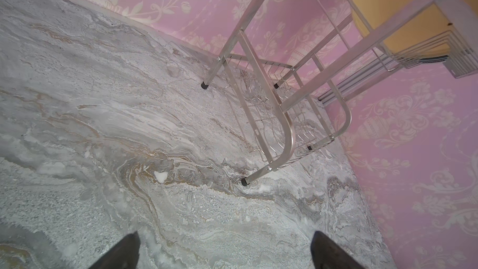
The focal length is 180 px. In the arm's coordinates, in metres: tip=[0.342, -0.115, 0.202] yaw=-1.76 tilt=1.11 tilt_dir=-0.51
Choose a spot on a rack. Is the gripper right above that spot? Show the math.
Rack: at (286, 127)
Going straight down, the gripper lands at: (143, 252)
Offset right in the image ≈ 0.141 m
Offset up in the image ≈ 0.149 m
Image right, in the arm's axes = (cos(yaw), sin(yaw)) = (cos(-1.76), sin(-1.76)) = (-0.188, -0.982)
Image up, in the arm's axes = (-sin(yaw), cos(yaw)) = (0.982, -0.188)
Move = offset right × image right + offset up × image up = 0.141 × (-0.188, -0.982) + 0.149 × (0.982, -0.188) = (0.120, -0.166) m
Goal = tip + move = (0.342, -0.115) + (0.120, -0.166) = (0.462, -0.281) m
Length of the move = √(0.120² + (-0.166)²) = 0.205 m
Lined up (within 0.02 m)? 0.205 ≥ 0.02, so no
